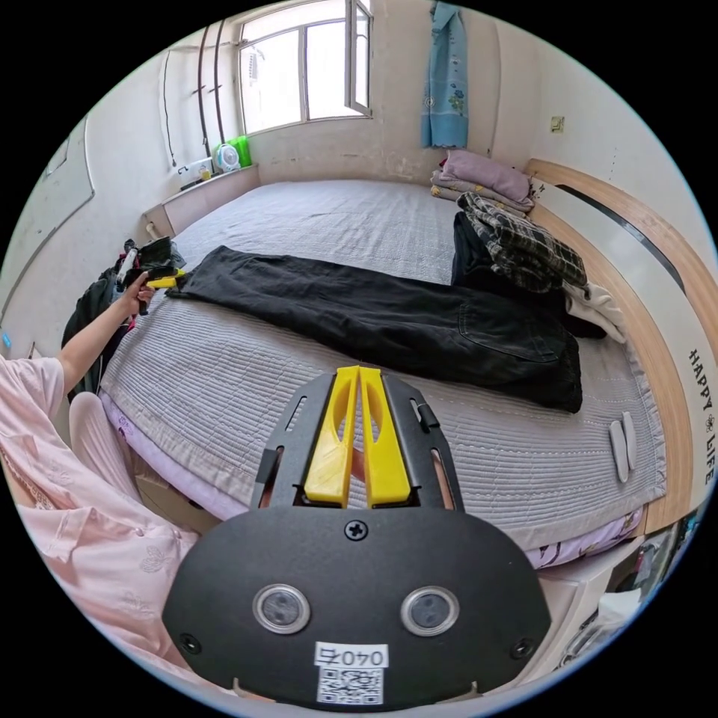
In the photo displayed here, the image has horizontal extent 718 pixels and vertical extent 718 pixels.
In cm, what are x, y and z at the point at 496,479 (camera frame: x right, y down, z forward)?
(22.4, 18.3, 26.6)

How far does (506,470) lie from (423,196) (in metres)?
1.73

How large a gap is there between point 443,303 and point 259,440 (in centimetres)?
47.1

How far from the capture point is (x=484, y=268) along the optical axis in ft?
1.49

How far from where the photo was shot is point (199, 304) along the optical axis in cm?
50.3

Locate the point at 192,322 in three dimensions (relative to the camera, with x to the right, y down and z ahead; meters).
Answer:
(-0.457, -0.119, 0.461)

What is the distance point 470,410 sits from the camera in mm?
335

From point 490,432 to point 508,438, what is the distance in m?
0.04

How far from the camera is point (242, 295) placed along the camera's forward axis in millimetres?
503

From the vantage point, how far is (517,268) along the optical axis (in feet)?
1.31

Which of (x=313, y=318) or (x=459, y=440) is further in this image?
(x=313, y=318)

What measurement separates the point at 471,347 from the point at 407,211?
102.3 cm

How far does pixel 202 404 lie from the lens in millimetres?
339

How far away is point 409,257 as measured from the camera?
2.089 feet

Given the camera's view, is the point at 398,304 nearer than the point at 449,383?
No

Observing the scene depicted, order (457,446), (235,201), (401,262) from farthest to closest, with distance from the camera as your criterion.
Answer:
(235,201)
(401,262)
(457,446)

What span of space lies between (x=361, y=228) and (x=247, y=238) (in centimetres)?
52.6

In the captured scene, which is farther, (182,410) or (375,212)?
(375,212)

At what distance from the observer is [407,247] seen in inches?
26.74

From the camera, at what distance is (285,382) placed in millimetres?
369

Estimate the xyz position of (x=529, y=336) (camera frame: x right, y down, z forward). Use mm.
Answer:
(377, -64, 365)

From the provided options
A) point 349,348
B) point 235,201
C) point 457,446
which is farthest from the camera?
point 235,201

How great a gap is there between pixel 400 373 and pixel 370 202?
3.961ft
